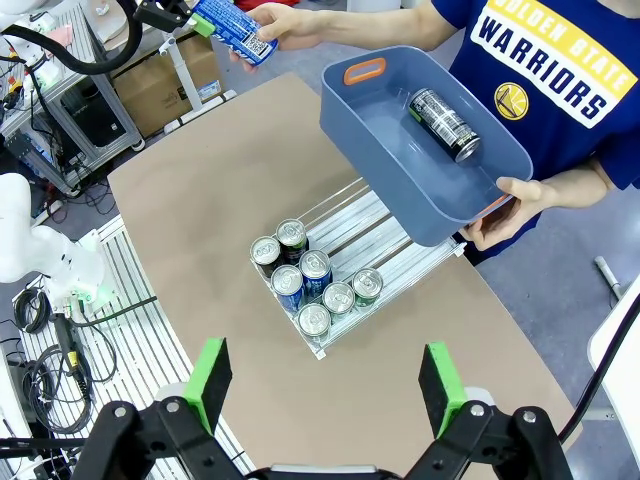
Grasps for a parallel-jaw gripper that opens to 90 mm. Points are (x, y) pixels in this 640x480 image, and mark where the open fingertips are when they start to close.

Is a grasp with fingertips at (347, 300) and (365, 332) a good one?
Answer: No

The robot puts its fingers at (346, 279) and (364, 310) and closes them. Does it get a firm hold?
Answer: Yes

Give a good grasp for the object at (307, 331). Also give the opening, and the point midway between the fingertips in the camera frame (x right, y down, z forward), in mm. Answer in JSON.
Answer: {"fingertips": [[341, 275], [349, 325]], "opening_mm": 86, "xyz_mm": [44, 86, 595]}

